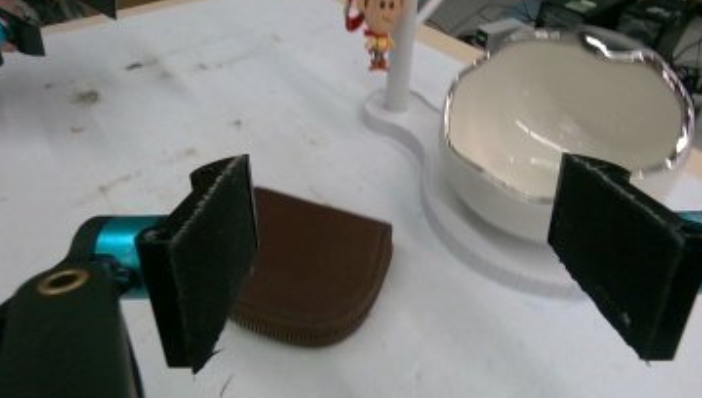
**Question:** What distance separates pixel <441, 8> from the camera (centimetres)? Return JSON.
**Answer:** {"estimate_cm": 239.6}

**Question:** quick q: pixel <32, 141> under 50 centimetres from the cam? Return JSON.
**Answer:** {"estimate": true}

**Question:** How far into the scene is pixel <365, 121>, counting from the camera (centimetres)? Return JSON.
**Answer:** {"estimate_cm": 37.5}

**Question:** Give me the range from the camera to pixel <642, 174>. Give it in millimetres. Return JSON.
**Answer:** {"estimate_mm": 192}

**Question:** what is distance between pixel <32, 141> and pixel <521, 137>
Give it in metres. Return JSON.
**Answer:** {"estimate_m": 0.394}

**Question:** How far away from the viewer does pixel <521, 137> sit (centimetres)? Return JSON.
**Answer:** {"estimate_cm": 29.9}

